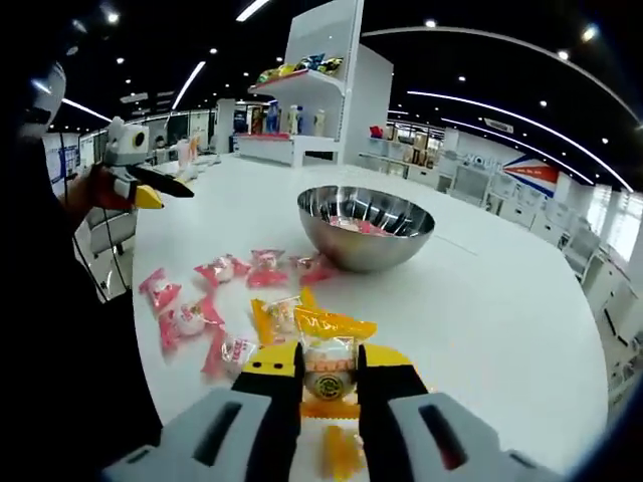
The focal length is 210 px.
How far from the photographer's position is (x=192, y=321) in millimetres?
166

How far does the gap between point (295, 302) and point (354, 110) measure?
10.009ft

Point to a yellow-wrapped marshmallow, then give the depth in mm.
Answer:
[330, 351], 98 mm

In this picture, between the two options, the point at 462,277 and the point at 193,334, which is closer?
the point at 193,334

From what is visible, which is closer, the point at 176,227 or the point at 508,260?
the point at 176,227

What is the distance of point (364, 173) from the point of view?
1.08 meters

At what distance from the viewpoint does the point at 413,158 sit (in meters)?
2.33

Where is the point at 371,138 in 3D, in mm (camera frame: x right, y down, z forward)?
(550, -1411, 2605)

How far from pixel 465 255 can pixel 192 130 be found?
25.519ft

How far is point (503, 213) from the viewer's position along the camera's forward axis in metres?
1.64

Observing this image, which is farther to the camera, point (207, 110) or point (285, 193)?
point (207, 110)

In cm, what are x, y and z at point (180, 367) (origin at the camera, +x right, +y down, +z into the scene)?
(-14.0, 11.7, 13.4)

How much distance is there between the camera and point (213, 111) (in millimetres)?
5372

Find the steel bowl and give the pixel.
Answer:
(366, 227)

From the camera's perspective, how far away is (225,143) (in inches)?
246.49

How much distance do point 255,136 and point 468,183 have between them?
6.670 ft

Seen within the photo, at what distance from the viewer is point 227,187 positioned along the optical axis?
2.076ft

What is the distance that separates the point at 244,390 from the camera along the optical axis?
0.06 metres

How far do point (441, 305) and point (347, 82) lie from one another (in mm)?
1281
